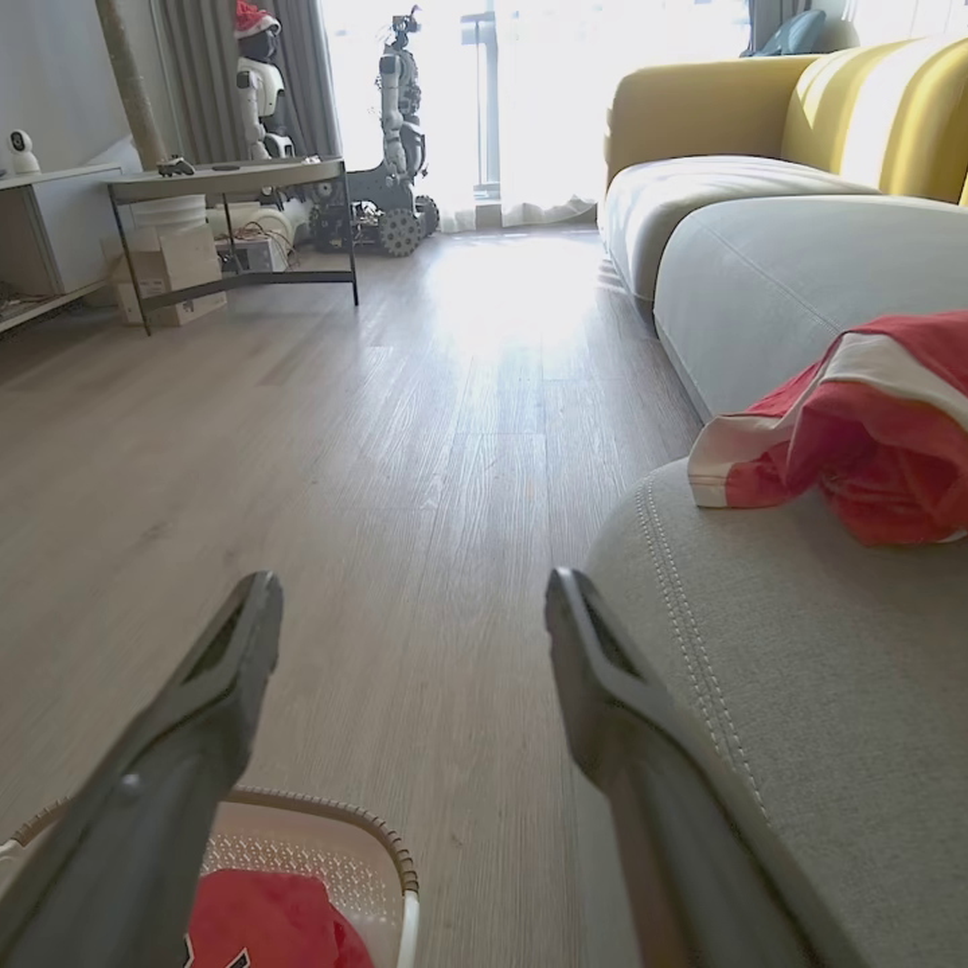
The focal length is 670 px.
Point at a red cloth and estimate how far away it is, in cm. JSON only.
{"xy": [949, 438], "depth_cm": 26.5}
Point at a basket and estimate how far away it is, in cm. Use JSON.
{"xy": [280, 831], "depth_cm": 46.3}
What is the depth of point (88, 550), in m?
1.101
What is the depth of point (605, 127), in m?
2.565
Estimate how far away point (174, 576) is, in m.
1.012
